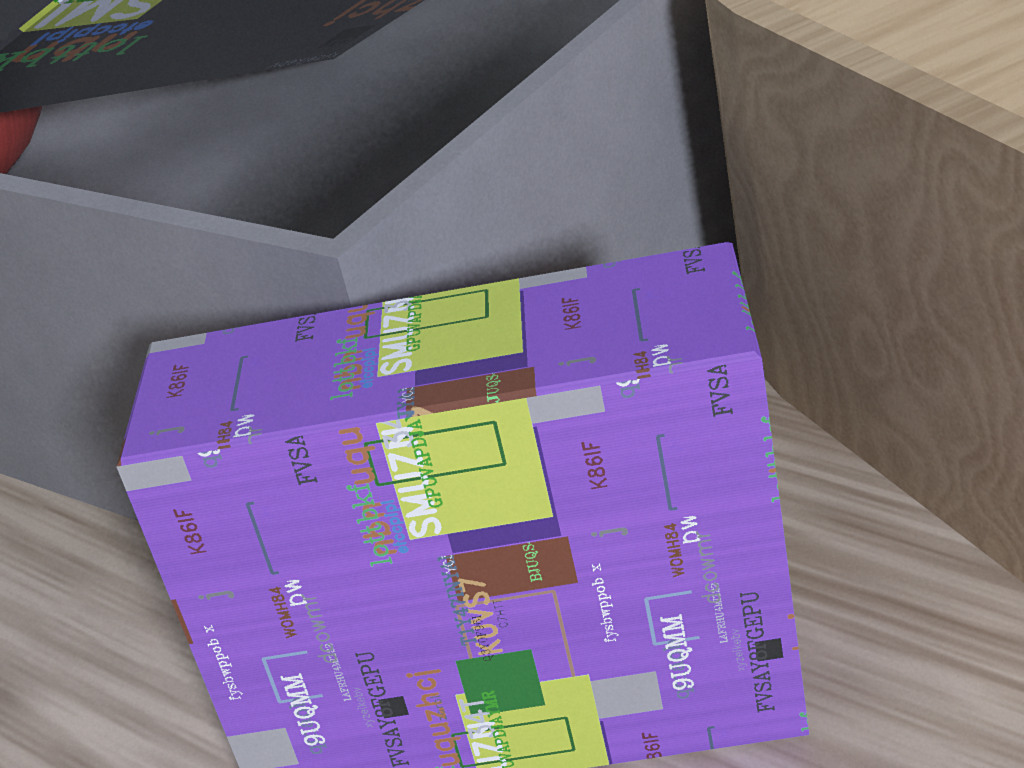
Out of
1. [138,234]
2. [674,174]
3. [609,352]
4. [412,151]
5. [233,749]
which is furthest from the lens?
[412,151]

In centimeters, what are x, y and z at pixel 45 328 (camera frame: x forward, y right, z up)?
(31.2, -8.5, 1.0)

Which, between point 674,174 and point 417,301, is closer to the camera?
point 417,301

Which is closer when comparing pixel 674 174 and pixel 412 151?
pixel 674 174

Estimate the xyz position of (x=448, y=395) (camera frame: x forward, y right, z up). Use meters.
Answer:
(0.223, -0.008, -0.002)

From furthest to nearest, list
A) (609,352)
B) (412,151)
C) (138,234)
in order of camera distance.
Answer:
(412,151) > (138,234) > (609,352)

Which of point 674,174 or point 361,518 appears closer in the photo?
point 361,518

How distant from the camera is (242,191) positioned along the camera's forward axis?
1.430 ft

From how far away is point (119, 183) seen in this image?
453 millimetres

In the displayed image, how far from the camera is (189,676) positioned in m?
0.29

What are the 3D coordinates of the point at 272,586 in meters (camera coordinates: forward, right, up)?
(0.238, -0.033, -0.028)

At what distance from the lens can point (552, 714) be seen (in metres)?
0.25

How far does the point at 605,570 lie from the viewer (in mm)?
238

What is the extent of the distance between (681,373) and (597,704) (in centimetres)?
6.0

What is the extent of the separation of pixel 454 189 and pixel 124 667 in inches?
4.11

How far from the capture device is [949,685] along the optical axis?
0.26m

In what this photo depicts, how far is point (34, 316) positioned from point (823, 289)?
0.466 feet

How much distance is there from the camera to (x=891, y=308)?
10.92 inches

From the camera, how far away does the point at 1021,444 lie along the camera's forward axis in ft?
0.85

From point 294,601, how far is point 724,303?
0.07m

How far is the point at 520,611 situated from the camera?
9.52 inches

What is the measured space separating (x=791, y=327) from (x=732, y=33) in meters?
0.06

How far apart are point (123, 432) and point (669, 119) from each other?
0.12m
